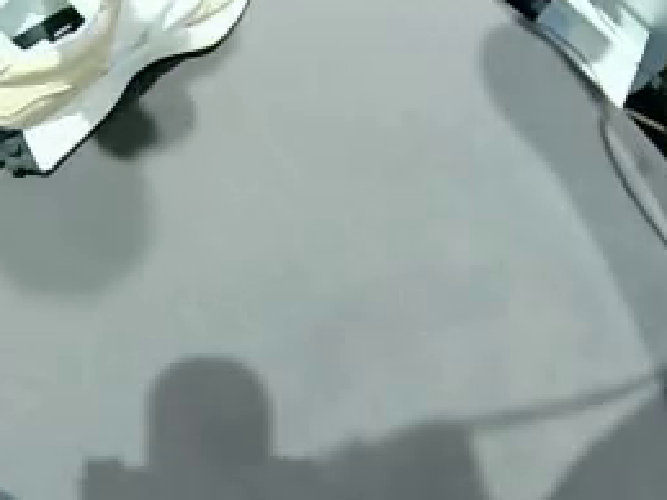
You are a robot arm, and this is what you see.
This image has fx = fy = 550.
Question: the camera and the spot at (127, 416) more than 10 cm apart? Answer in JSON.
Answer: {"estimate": true}

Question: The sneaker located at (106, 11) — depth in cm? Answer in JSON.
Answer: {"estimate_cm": 27.6}

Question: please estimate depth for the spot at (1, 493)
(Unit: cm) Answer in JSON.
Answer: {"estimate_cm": 24.1}

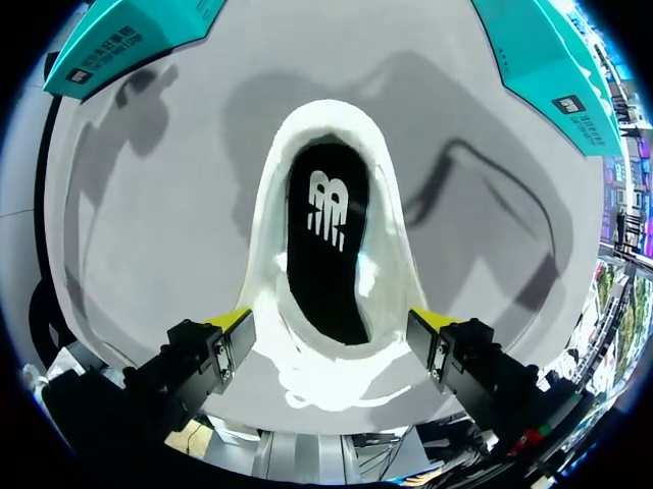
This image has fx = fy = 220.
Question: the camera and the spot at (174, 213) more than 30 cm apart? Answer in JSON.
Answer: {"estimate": false}

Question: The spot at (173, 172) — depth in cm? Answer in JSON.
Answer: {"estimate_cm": 18.4}

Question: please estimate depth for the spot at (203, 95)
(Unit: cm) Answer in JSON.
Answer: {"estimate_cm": 17.0}

